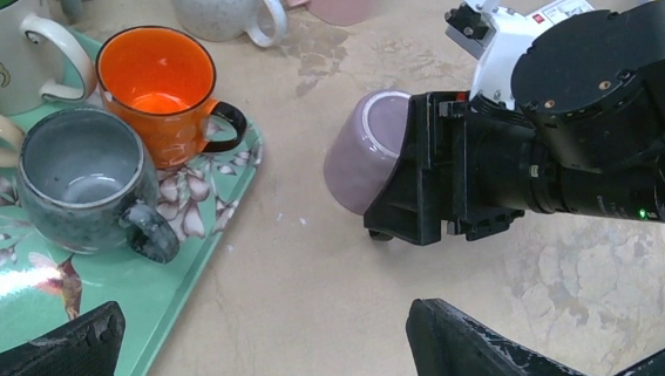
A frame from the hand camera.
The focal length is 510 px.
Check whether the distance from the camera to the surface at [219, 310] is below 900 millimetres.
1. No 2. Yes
2
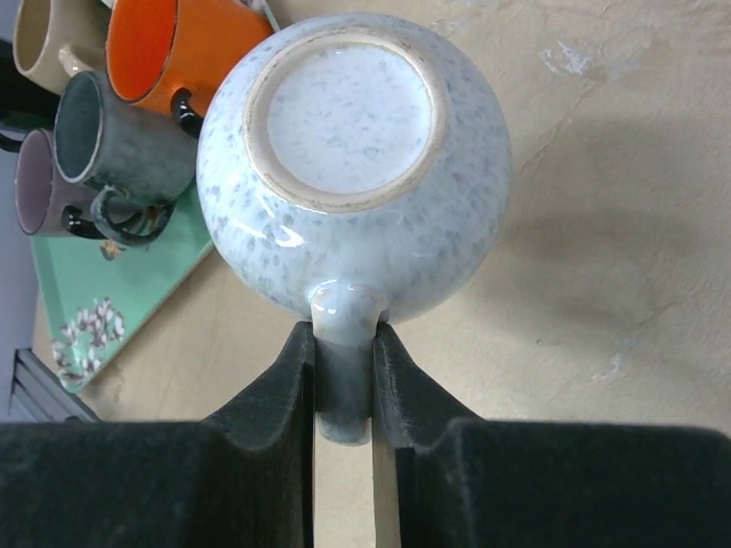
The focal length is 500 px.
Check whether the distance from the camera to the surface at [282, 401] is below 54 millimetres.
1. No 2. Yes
1
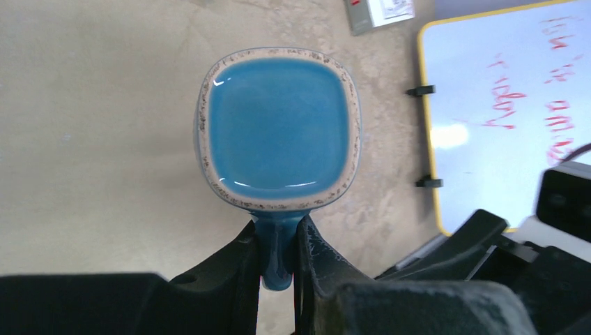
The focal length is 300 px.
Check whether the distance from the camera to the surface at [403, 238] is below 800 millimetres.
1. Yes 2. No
1
